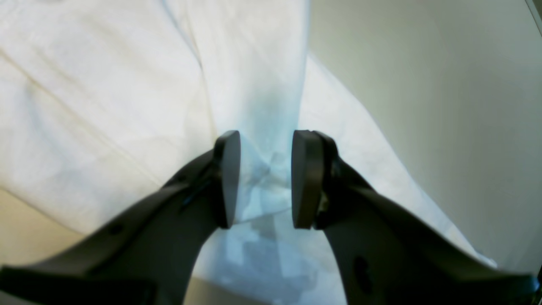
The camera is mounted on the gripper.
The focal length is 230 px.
distance from camera to the spot at <349, 138>:
21.4 centimeters.
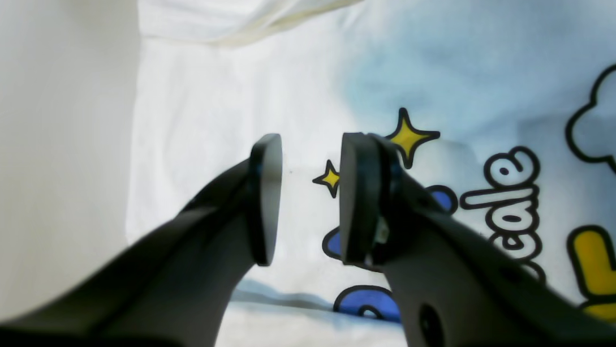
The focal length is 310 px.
distance from camera to the small yellow star located at <328, 179>:
17.8 centimeters.
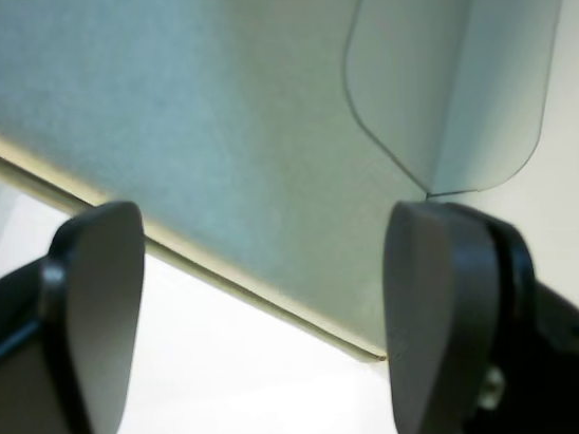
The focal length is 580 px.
distance from camera to the grey panel located at <128, 48>:
22.1 centimeters.
